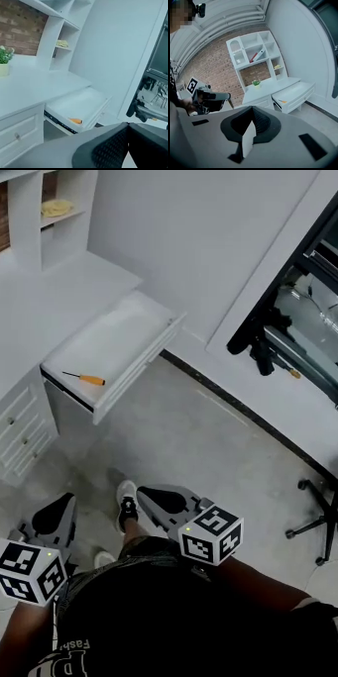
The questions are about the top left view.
lens-to-pixel (49, 79) distance: 2.8 feet
closer to viewer pixel (46, 45) vs pixel (156, 55): pixel (46, 45)
est. distance pixel (46, 45) to pixel (146, 82): 4.8 feet
real distance pixel (49, 79) to pixel (156, 55): 4.9 feet
pixel (155, 121) z distance from camera: 4.0 feet
pixel (134, 116) to pixel (155, 121) straight line: 1.3 feet
pixel (110, 67) distance from viewpoint: 4.0 feet
pixel (146, 82) distance from viewpoint: 4.5 feet
